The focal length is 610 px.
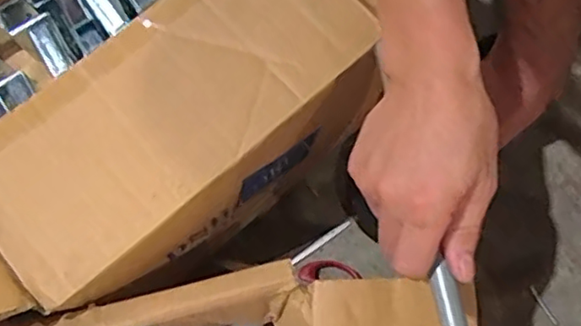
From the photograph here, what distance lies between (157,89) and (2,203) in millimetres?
132

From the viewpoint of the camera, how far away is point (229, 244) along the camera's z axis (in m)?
0.537

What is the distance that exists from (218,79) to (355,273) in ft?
0.683

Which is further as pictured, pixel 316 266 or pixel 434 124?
pixel 316 266

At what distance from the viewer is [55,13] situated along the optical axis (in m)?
0.526

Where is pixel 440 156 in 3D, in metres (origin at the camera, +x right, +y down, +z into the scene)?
(0.084, -0.003, 0.344)

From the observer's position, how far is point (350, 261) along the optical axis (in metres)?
0.540

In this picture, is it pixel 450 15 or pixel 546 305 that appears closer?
pixel 450 15

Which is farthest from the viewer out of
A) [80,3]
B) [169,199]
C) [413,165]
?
[80,3]

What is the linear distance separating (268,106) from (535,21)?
190 millimetres

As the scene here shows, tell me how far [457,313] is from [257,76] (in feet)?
0.698

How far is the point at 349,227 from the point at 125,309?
22.2 cm

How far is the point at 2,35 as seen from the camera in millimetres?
561

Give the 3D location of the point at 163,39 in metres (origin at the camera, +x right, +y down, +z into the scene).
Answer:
(-0.094, -0.091, 0.460)

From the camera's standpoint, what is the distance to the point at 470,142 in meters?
0.347

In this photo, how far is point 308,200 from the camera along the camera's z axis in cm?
55.5

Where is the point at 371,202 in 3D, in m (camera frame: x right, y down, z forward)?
(0.050, 0.024, 0.377)

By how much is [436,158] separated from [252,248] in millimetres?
242

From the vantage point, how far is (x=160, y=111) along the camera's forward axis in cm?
44.2

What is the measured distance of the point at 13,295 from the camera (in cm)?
38.8

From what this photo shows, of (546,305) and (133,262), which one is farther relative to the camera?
(546,305)

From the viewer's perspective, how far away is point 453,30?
35.5 centimetres

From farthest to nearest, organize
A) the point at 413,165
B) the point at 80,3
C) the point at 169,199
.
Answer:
1. the point at 80,3
2. the point at 169,199
3. the point at 413,165
